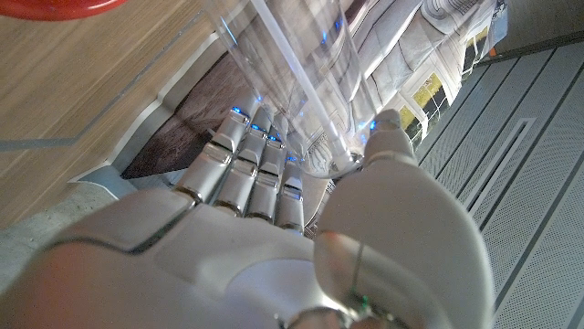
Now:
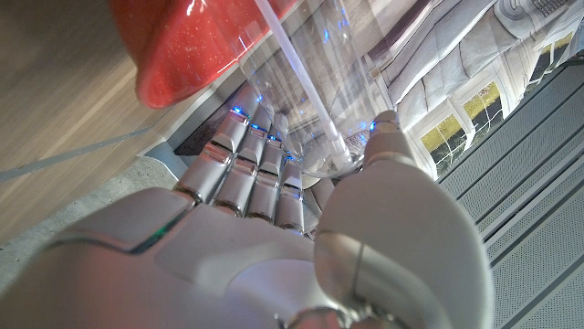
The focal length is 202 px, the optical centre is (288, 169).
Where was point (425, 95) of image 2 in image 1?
[377, 90]
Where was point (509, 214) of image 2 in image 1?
[474, 196]
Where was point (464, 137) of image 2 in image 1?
[419, 125]
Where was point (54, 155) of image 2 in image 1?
out of view
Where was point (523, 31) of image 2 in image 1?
[448, 28]
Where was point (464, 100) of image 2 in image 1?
[413, 92]
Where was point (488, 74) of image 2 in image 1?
[428, 67]
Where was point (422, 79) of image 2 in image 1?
[371, 76]
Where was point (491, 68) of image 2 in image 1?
[429, 61]
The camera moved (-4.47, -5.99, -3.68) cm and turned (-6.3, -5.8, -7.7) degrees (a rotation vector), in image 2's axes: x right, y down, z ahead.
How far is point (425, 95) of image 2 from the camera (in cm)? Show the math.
Match in image 1: (377, 90)
Lens distortion: small, but non-square pixels can throw off triangulation
Estimated depth ≈ 77.9 cm
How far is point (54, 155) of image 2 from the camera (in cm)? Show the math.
Match in image 1: out of view, so can't triangulate
Estimated depth ≈ 20.6 cm
